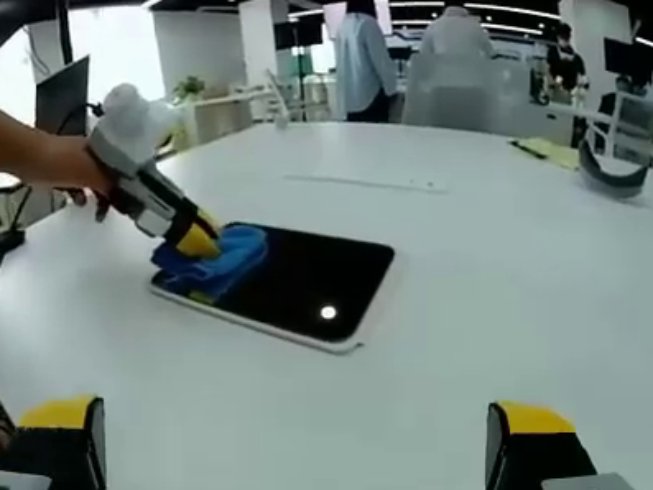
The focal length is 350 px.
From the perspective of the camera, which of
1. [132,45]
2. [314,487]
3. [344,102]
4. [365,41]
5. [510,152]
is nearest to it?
[314,487]

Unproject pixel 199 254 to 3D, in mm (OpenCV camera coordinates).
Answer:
(-128, 9, 336)

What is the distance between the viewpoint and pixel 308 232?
1.354 feet

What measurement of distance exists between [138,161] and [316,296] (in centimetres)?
20.3

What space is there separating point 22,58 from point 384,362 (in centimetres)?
462.6

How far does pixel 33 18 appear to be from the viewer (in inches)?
98.25

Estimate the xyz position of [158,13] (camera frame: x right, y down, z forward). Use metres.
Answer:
(-2.503, -3.697, 4.099)

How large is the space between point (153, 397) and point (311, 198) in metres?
0.385

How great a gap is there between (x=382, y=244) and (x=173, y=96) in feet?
15.467

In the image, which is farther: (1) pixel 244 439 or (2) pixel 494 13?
(2) pixel 494 13

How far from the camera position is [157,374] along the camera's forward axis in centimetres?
22.8

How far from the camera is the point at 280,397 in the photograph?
0.703 feet

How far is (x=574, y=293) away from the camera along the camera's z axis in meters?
0.283

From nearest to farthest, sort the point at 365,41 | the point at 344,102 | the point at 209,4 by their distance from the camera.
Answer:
the point at 365,41, the point at 344,102, the point at 209,4

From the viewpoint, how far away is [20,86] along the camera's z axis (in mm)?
2455

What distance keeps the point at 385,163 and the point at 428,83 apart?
0.605 meters

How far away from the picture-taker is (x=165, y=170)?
2.569ft

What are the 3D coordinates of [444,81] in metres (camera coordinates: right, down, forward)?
(0.420, -0.554, 1.049)

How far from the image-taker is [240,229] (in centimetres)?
38.7

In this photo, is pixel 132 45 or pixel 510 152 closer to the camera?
pixel 510 152

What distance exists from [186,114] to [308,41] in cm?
169.5

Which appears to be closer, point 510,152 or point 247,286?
point 247,286

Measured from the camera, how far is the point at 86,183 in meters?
0.266
